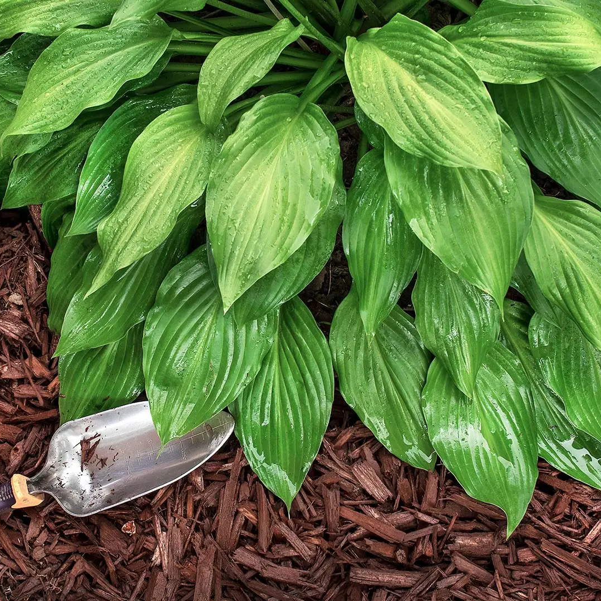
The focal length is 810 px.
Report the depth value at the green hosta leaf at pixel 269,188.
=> 60.1 centimetres
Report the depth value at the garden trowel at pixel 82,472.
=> 73.6 centimetres
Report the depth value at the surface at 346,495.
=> 77.8 centimetres
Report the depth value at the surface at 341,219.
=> 67.1 centimetres
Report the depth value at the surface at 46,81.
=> 65.8 centimetres
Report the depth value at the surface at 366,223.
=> 64.7 centimetres
